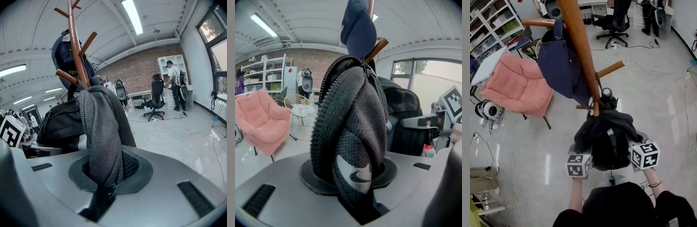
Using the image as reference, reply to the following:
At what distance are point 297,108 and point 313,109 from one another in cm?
31.7

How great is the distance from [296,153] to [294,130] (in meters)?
0.598

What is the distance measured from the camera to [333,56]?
7.699 ft

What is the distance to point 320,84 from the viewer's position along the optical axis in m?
2.649

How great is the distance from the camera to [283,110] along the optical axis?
2.304 feet

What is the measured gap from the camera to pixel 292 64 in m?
1.906

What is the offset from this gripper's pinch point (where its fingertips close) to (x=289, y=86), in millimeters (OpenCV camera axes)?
(-2118, -1047, 1727)

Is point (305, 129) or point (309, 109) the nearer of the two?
point (309, 109)

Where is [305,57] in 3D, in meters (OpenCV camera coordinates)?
(-1.746, -2.382, 2.000)

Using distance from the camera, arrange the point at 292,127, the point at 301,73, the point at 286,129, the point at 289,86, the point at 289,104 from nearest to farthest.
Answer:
the point at 286,129 < the point at 289,104 < the point at 292,127 < the point at 301,73 < the point at 289,86

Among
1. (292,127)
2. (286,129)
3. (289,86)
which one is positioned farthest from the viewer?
(289,86)

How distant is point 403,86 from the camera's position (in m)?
2.062

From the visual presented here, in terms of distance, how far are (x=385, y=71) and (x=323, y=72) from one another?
2659 mm

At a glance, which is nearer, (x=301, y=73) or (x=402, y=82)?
(x=301, y=73)

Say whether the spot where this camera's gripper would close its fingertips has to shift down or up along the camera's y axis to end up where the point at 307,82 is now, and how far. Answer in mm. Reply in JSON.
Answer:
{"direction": "up", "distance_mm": 888}

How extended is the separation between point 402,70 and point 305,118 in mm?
3791

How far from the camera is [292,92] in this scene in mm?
1952

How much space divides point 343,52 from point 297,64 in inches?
79.41

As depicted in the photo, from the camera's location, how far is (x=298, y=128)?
1.261m

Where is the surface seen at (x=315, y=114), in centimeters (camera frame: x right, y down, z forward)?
(-108.3, 2.2, 205.6)

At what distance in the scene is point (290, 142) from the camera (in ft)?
2.864

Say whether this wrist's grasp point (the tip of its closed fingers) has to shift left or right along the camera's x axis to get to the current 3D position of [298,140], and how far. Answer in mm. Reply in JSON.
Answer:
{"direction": "left", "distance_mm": 901}

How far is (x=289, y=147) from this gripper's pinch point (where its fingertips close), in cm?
126.7

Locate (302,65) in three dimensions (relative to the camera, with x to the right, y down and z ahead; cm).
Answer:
(-191.9, -202.7, 208.6)

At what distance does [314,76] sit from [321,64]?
0.618 metres

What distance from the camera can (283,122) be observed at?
68.4 cm

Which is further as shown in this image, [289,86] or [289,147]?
[289,86]
